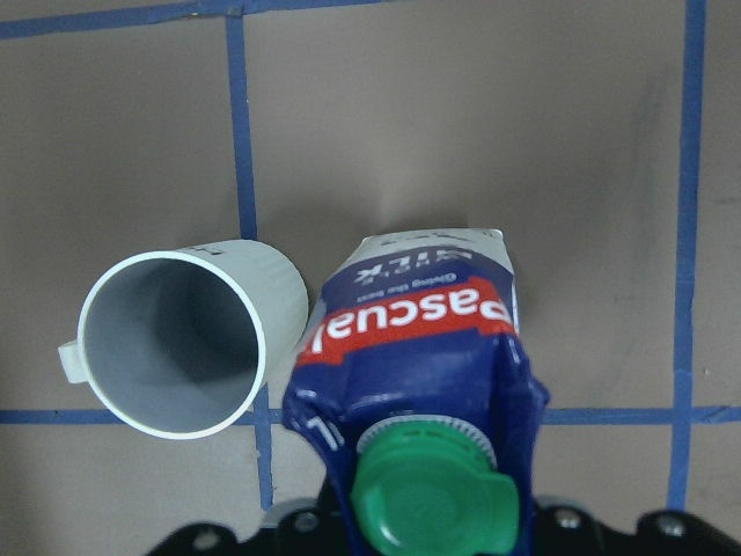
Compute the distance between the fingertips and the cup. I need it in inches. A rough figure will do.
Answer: 8 inches
